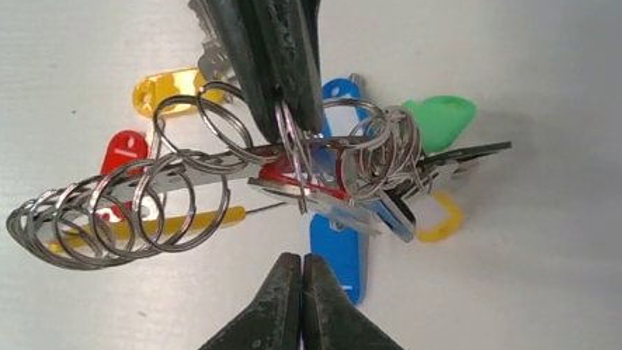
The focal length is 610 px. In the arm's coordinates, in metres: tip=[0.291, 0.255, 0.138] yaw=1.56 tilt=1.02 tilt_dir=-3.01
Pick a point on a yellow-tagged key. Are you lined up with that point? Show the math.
Yellow-tagged key: at (163, 85)
Going straight down, the gripper lands at: (368, 264)
Gap right in the picture ≈ -0.101 m
Gap up in the picture ≈ 0.090 m
Picture right, in the arm's axes = (cos(yaw), sin(yaw)) = (cos(1.56), sin(1.56)) = (0.011, 1.000)
Picture up, in the arm's axes = (-sin(yaw), cos(yaw)) = (-1.000, 0.011)
Move = gap right × picture right + gap up × picture up = -0.101 × (0.011, 1.000) + 0.090 × (-1.000, 0.011) = (-0.091, -0.100) m
Goal = tip + move = (0.291, 0.255) + (-0.091, -0.100) = (0.200, 0.155) m
Length of the move = √((-0.091)² + (-0.100)²) = 0.135 m
Lined up (within 0.02 m)? 0.135 ≥ 0.02, so no
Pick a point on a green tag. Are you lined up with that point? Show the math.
Green tag: at (444, 113)
Going straight down, the gripper lands at: (368, 264)
Gap right in the picture ≈ 0.036 m
Gap up in the picture ≈ 0.067 m
Picture right, in the arm's axes = (cos(yaw), sin(yaw)) = (cos(1.56), sin(1.56)) = (0.011, 1.000)
Picture up, in the arm's axes = (-sin(yaw), cos(yaw)) = (-1.000, 0.011)
Move = gap right × picture right + gap up × picture up = 0.036 × (0.011, 1.000) + 0.067 × (-1.000, 0.011) = (-0.067, 0.037) m
Goal = tip + move = (0.291, 0.255) + (-0.067, 0.037) = (0.224, 0.292) m
Length of the move = √((-0.067)² + 0.037²) = 0.077 m
Lined up (within 0.02 m)? 0.077 ≥ 0.02, so no
